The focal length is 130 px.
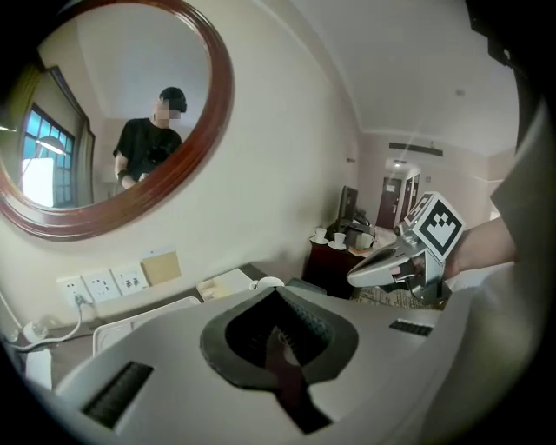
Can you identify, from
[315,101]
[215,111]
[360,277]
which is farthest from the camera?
[315,101]

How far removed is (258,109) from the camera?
0.438 m

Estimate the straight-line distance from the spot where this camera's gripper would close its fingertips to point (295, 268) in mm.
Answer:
974

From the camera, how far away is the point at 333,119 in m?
1.057

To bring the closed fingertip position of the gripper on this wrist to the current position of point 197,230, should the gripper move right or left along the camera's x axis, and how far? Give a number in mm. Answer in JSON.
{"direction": "left", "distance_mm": 258}

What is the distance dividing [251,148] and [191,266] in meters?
0.481

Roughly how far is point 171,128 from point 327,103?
1259 millimetres

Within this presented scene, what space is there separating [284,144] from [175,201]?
54.3 cm

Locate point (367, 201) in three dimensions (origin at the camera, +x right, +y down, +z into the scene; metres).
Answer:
(2.227, -0.443, 2.802)

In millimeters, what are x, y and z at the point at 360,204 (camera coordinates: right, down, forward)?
(2034, -354, 2828)

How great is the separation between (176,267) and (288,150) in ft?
2.309

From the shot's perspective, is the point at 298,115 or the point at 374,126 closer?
the point at 298,115

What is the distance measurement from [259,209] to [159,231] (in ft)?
1.258

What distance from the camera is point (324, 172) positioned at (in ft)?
3.512

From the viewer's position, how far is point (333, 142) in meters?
1.137

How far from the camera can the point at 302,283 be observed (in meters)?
0.768

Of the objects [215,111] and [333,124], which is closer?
[215,111]

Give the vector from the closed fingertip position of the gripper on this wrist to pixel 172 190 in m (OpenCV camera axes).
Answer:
(-0.279, -0.128, 0.176)

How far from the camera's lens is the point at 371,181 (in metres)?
2.726

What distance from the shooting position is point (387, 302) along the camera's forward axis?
3.715 feet

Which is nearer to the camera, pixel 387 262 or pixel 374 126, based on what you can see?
pixel 387 262

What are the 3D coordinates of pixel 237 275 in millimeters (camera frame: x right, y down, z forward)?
(-145, 212, 456)

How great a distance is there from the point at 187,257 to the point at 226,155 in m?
0.360

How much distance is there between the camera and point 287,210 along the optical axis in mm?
750

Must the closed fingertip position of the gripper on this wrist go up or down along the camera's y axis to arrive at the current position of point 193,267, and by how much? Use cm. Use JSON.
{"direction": "down", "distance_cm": 10.8}

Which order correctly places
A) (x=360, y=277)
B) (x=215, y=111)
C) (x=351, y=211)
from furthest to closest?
(x=351, y=211), (x=215, y=111), (x=360, y=277)

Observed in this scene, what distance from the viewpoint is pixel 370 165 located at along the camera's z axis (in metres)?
2.667
